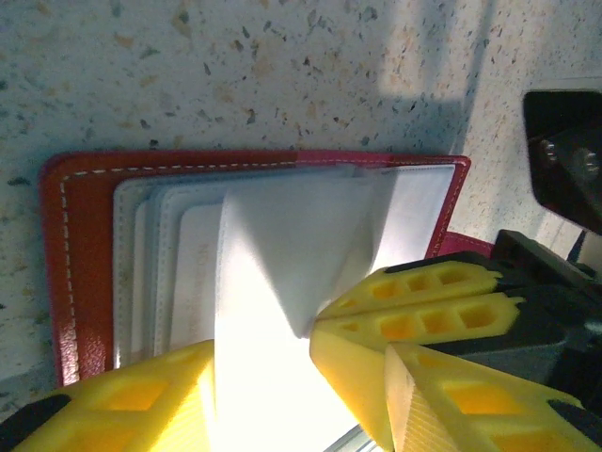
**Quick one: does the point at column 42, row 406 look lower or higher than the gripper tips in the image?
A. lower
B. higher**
A

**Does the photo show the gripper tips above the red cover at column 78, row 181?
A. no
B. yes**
A

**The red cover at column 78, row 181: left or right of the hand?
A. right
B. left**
B

